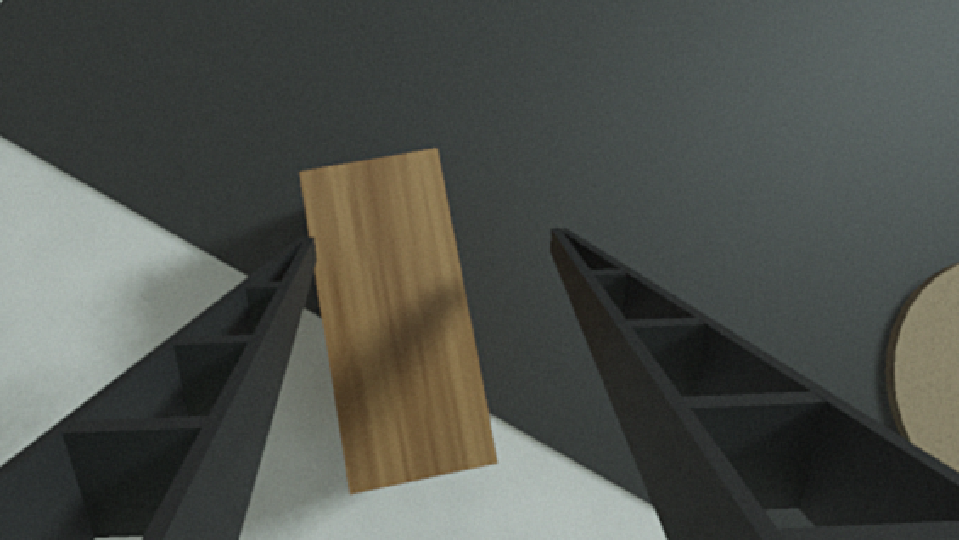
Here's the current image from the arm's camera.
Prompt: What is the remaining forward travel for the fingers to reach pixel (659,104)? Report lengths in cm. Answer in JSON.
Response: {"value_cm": 9.2}

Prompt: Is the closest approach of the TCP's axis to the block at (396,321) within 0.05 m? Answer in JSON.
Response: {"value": true}

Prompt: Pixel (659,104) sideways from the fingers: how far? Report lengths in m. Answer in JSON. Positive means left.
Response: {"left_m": -0.093}

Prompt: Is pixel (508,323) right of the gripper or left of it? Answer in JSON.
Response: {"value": "right"}

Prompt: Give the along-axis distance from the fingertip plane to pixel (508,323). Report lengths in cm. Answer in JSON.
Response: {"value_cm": 4.8}

